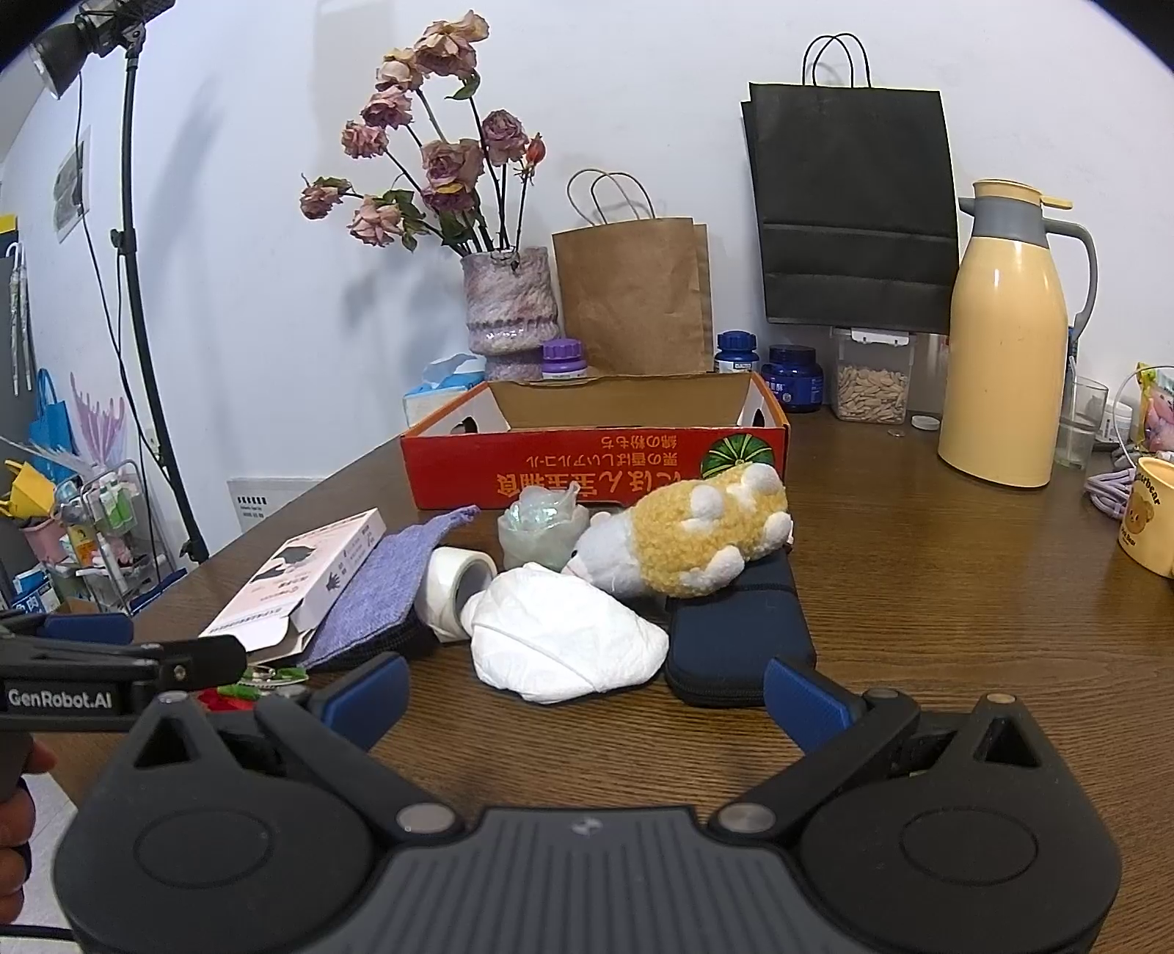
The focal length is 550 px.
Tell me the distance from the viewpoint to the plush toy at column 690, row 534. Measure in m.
It's roughly 0.256 metres from the lens.

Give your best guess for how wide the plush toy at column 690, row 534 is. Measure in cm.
It's about 5.6 centimetres across.

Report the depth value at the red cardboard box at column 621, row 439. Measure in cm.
The depth is 41.6 centimetres.

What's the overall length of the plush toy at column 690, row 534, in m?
I'd put the plush toy at column 690, row 534 at 0.129 metres.

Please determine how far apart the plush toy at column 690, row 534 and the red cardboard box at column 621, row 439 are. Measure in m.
Roughly 0.176 metres in a straight line.

